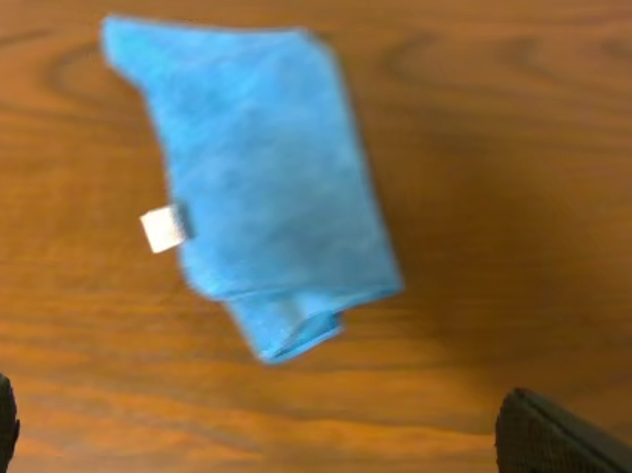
Figure out the distance from the fingertips to the cloth at <286, 256>. (Unit: mm) Format: JSON
=> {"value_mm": 208}
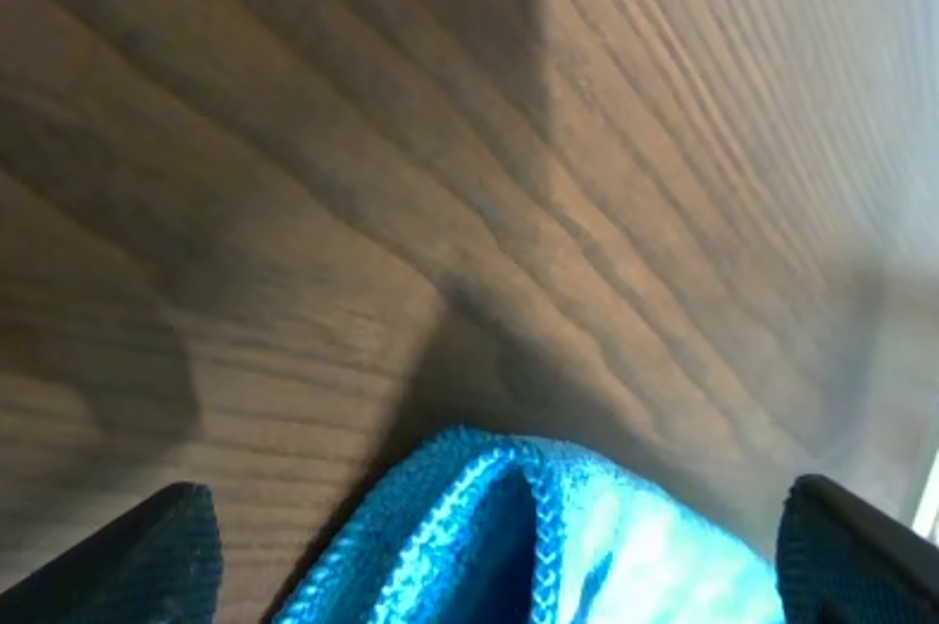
Figure out the distance from the fingertips to the small sky-blue knitted fabric cloth at <496, 513>. (Unit: mm) Format: JSON
=> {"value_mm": 42}
